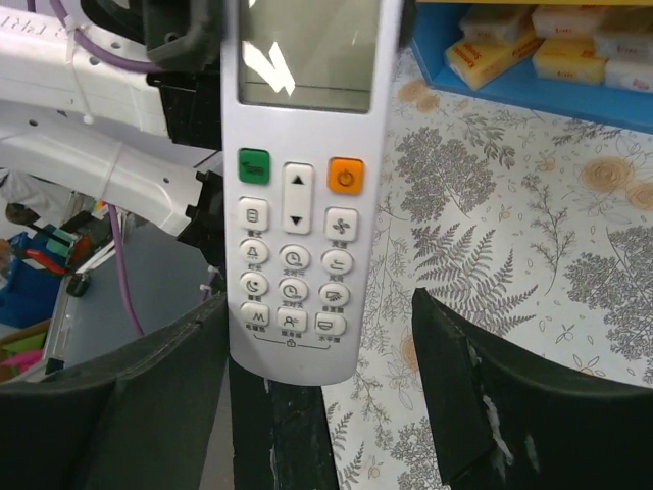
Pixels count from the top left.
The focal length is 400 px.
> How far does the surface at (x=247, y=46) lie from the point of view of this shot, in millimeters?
approx. 100 millimeters
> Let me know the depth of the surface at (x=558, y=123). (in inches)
approx. 16 inches
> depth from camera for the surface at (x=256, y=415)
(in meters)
approx. 0.45 meters
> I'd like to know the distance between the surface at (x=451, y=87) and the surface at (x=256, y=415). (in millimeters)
approx. 463 millimeters
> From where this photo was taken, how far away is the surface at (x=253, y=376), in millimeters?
approx. 474 millimeters
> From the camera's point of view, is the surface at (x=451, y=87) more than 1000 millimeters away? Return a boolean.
false
